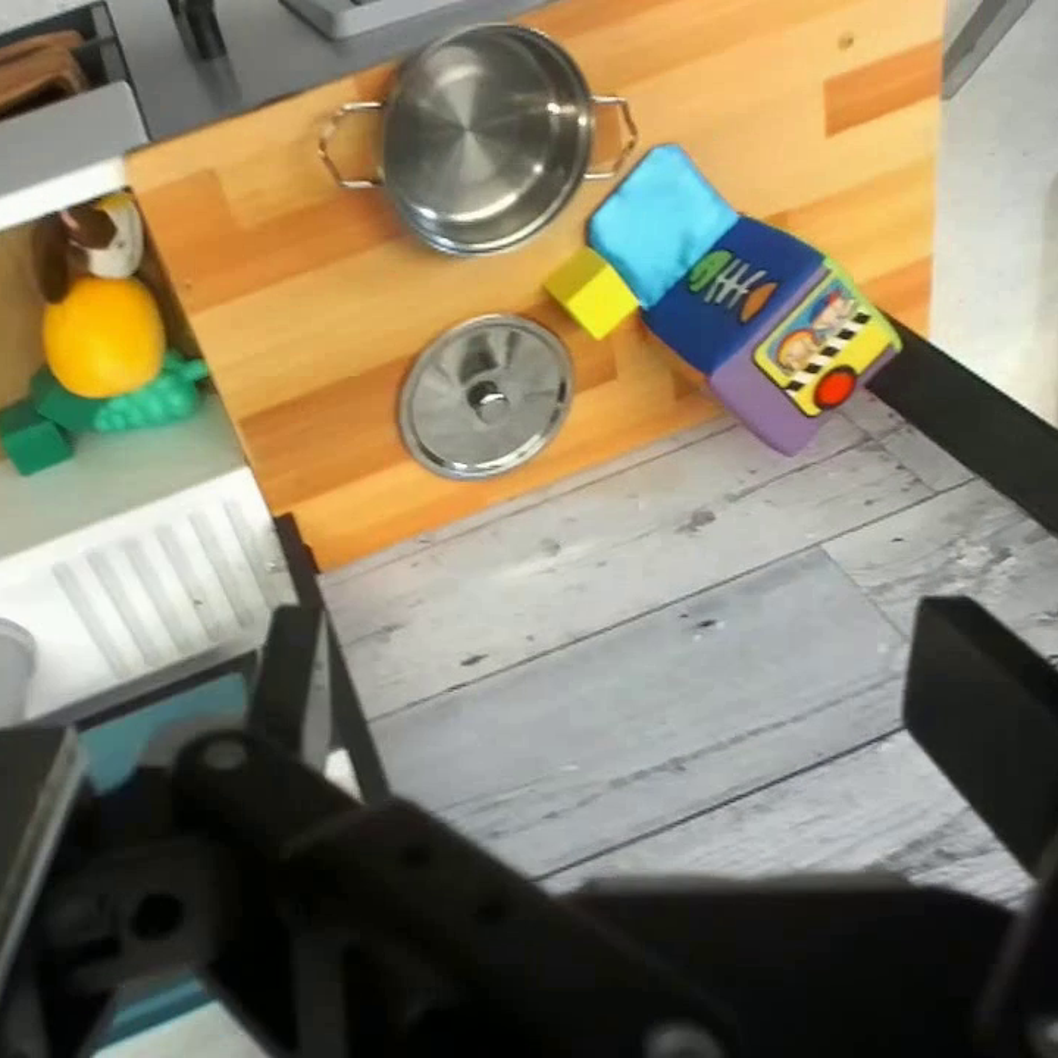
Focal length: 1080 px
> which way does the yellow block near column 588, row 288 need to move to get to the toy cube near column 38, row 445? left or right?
left
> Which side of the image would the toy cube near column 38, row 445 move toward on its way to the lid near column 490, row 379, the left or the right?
right
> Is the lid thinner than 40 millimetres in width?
no
